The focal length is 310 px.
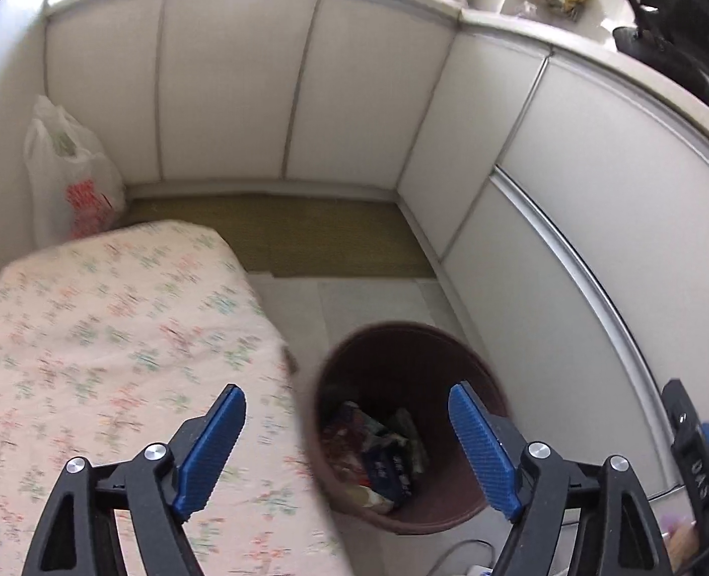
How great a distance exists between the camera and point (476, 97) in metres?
0.643

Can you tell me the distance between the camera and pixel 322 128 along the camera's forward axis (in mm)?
849

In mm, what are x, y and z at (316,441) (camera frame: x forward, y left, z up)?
(269, 36, -146)

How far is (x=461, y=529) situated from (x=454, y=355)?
40.2 cm

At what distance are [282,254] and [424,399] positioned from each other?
556 mm

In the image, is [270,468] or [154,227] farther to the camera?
[154,227]

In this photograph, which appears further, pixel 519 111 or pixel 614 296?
pixel 519 111

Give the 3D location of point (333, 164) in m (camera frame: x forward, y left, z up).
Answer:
(0.962, 0.067, 0.404)

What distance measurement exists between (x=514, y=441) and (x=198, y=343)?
0.350m

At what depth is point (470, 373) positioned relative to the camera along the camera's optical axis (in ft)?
1.294

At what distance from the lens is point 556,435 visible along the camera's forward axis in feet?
1.467

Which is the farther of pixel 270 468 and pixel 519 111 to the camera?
pixel 519 111

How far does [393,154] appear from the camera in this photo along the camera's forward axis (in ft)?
3.185

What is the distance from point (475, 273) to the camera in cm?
70.7

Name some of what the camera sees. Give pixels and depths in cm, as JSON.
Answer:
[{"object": "flowered tablecloth", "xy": [102, 357], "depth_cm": 27.7}]

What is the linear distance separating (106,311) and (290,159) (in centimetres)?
74.2

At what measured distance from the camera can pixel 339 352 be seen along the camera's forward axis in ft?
1.134

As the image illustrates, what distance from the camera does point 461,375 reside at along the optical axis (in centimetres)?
40.6
